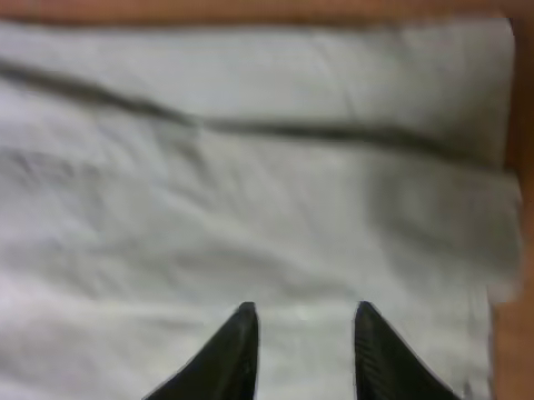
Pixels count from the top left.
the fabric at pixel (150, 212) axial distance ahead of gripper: 12.0 cm
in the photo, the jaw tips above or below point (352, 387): above
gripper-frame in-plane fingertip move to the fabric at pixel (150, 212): 9.4 cm to the left, then 2.6 cm down
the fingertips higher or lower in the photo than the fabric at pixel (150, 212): lower
